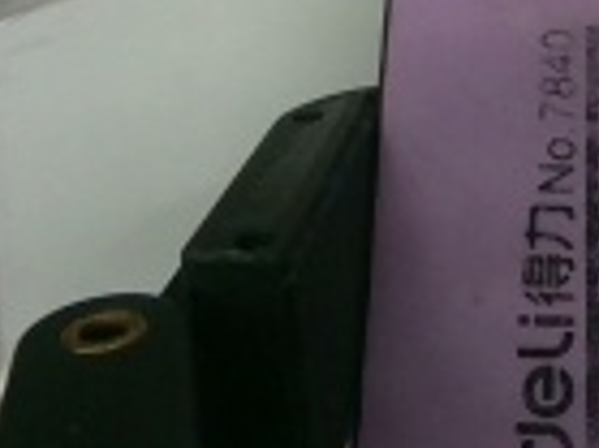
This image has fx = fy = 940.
Tell me the distance from the viewpoint to pixel (6, 208).
A: 30.0 centimeters
B: 8.6 centimeters
C: 56.1 centimeters
D: 16.1 centimeters
D
How far is pixel (260, 71) from me, looking through this camera?
A: 34.2 centimeters
B: 23.1 centimeters
C: 15.6 centimeters
D: 50.5 centimeters
C
What's the depth to pixel (441, 303)?
A: 1.9 centimeters
B: 17.0 centimeters
C: 4.0 centimeters
D: 8.2 centimeters
D
What is the distance between the camera and pixel (295, 183)?
A: 7.8 centimeters
B: 1.5 centimeters
C: 2.6 centimeters
D: 4.5 centimeters
A
What's the z-distance of pixel (316, 252) from the camera?
A: 13.7 centimeters
B: 7.4 centimeters
C: 25.6 centimeters
B
How big is the depth gap between pixel (265, 62) and pixel (450, 183)?
A: 14.2 centimeters
B: 7.1 centimeters
B
